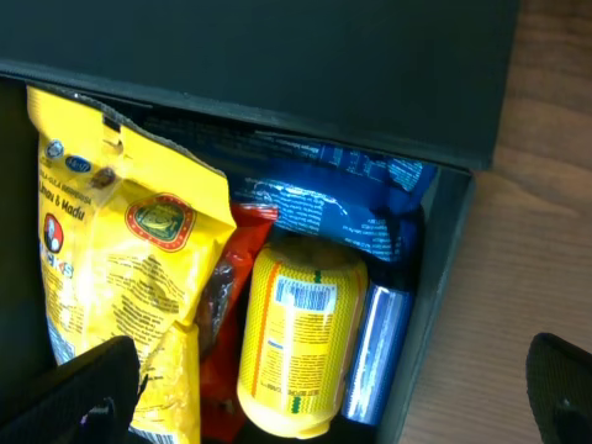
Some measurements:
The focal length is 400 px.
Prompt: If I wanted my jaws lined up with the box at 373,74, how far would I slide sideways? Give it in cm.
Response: 1.6 to the right

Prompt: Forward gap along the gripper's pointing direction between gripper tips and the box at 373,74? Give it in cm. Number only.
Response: 7.5

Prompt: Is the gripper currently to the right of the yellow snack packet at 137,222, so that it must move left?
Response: yep

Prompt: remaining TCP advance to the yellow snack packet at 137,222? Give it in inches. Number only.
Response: 2.9

